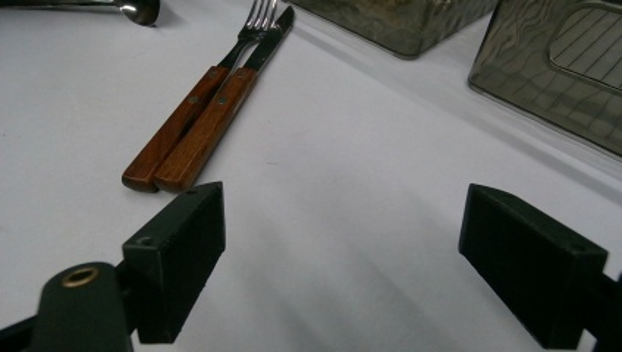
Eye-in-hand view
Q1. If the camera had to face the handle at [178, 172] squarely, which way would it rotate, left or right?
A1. Left.

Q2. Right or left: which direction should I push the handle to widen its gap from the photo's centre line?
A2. Left.

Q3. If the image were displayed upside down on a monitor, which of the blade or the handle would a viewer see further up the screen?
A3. The handle.

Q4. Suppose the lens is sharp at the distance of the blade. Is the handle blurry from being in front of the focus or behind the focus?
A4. In front of the focus.

